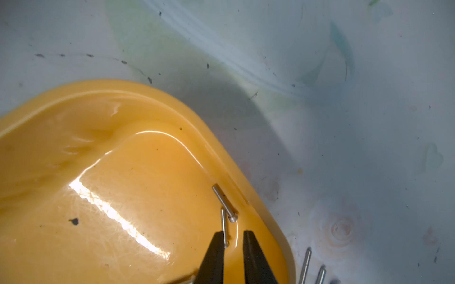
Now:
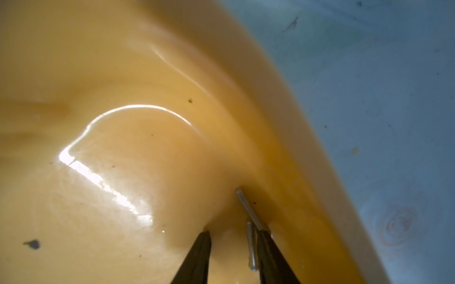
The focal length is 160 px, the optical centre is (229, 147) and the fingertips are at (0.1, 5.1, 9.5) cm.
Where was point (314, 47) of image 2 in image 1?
[268, 107]
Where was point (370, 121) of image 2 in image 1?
[308, 152]
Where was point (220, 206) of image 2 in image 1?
[200, 197]
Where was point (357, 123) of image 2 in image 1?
[300, 153]
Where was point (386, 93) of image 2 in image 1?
[317, 135]
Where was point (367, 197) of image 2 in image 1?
[313, 205]
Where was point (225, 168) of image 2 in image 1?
[203, 171]
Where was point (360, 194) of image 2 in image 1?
[308, 202]
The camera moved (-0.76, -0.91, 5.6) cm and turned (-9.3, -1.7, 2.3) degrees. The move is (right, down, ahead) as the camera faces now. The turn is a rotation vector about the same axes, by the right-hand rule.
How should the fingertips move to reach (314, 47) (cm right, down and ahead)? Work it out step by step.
In image 1: (268, 107)
Lens distortion: small
Corrected for the turn = (268, 107) rotated by (9.3, 1.7, -2.3) degrees = (273, 76)
Shift in x = 273 - 314 = -41 px
Pixels from centre = 273 - 229 = 44 px
Depth = (focal length · move right - pixels from centre · move ahead) / shift = (160 · (-0.76) - 44 · 5.6) / (-41) = (-121.6 - 246.4) / (-41) = -368 / (-41) = 9.0 cm
Right of the camera ≈ 4.8 cm
Down from the camera ≈ -5.3 cm
From the fingertips = (right, down, depth) - fingertips = (4.8, -5.3, 9.0) - (0.1, 5.1, 9.5) = (4.7, -10.4, -0.5) cm
Is that point where the fingertips would close? no
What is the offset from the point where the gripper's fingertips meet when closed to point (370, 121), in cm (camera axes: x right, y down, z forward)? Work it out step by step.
In image 1: (308, 152)
Lens distortion: small
Corrected for the turn = (308, 152) rotated by (9.3, 1.7, -2.3) degrees = (314, 122)
Shift in x = 314 - 370 = -56 px
Pixels from centre = 314 - 229 = 85 px
Depth = (focal length · move right - pixels from centre · move ahead) / shift = (160 · (-0.76) - 85 · 5.6) / (-56) = (-121.6 - 476) / (-56) = -597.6 / (-56) = 10.7 cm
Right of the camera = (x - centre x) · depth / focal length = (370 - 229) · 10.7 / 160 = 9.4 cm
Down from the camera = (y - centre y) · depth / focal length = (121 - 147) · 10.7 / 160 = -1.7 cm
From the fingertips = (right, down, depth) - fingertips = (9.4, -1.7, 10.7) - (0.1, 5.1, 9.5) = (9.3, -6.8, 1.2) cm
Is that point where the fingertips would close? no
